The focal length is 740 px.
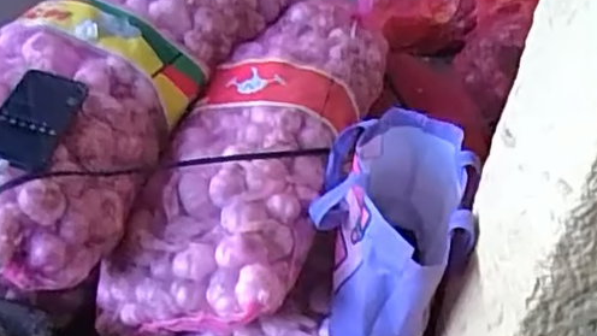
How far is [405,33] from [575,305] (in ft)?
4.00

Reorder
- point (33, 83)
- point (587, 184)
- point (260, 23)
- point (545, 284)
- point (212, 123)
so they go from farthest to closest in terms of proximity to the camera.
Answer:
point (260, 23) > point (212, 123) > point (33, 83) > point (545, 284) > point (587, 184)

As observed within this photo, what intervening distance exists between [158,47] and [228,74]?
10.6 cm

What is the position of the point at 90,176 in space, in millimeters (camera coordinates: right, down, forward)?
(-240, 10, 855)

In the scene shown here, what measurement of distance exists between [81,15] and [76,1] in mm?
43

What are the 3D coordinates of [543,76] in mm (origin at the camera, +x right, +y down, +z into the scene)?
(216, -81, 650)

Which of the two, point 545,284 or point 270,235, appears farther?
point 270,235

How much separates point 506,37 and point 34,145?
38.65 inches

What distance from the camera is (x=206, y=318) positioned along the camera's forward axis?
0.85 metres

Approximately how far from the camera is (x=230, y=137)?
0.99 metres

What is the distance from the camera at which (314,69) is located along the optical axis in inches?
41.79

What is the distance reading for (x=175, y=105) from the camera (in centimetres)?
102.6

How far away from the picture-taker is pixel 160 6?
1104 mm

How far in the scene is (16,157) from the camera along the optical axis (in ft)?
2.68

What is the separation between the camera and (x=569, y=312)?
24.45 inches

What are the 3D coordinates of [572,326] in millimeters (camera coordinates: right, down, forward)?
(231, 134, 631)

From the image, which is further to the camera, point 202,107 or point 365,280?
point 202,107

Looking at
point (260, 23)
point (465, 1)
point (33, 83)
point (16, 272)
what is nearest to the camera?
point (16, 272)

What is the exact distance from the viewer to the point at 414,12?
1760 millimetres

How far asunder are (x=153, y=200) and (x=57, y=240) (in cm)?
19.0

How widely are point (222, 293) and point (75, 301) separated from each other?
325 mm

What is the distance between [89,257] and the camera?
2.842 feet
